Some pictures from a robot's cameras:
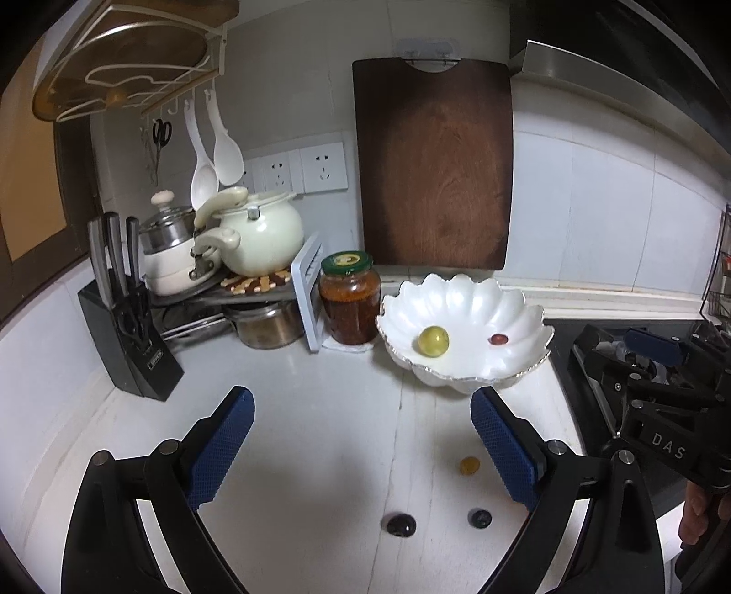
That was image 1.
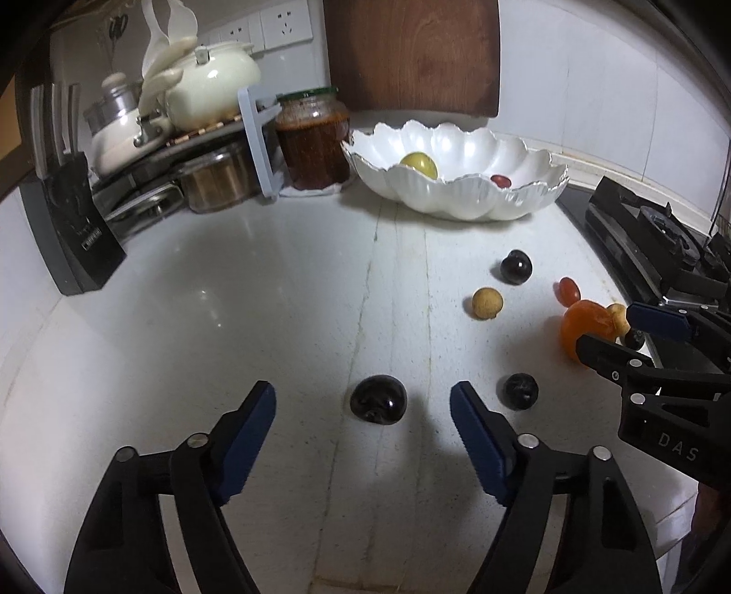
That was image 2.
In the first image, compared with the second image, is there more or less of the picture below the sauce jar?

less

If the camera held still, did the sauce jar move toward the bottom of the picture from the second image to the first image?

yes

